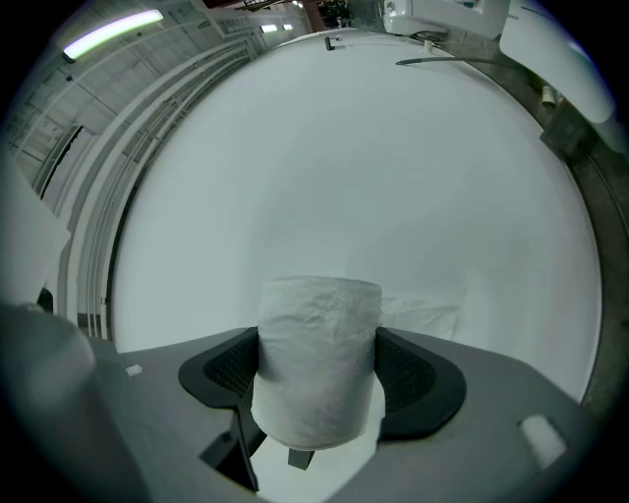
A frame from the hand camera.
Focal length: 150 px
Q1. Depth check: which is nearer the camera, the new roll at x=319, y=339 or point x=300, y=267?
A1. the new roll at x=319, y=339

Q2. Given point x=259, y=339 and point x=416, y=244, return the one farther from the camera.
A2. point x=416, y=244

Q3. Checking: how far is point x=189, y=208 from my camera right now? A rough figure will do.
A3. around 29 cm

Q4. Find which of point x=268, y=248 and point x=371, y=235 lies farther from the camera.
A4. point x=268, y=248

